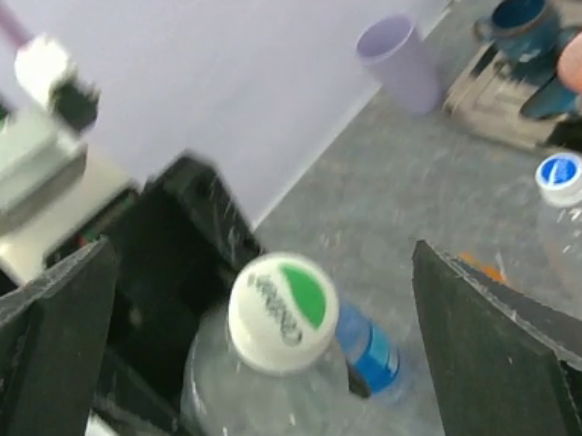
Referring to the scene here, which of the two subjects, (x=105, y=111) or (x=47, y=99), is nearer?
(x=47, y=99)

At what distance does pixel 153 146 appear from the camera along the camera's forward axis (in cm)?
84.6

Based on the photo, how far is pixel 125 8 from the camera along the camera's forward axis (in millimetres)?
747

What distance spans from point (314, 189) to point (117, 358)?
0.658 metres

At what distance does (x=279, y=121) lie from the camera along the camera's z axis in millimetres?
938

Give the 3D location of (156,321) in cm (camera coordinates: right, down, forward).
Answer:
(-6.0, 4.6, 26.7)

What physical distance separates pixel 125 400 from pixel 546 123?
2.028ft

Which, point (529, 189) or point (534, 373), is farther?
point (529, 189)

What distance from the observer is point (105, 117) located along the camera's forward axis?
793mm

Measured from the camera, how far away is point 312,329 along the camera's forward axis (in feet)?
0.570

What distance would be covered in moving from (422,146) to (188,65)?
0.344 m

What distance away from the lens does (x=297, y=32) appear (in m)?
0.890

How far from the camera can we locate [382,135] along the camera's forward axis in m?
0.857

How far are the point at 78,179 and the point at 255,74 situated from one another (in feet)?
2.239

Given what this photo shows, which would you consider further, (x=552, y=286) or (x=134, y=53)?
(x=134, y=53)

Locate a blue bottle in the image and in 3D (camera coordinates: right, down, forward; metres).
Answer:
(367, 351), at (0.069, 0.121, 0.553)

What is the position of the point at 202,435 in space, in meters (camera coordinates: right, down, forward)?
(-0.034, 0.084, 0.235)

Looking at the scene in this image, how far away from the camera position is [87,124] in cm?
21.4
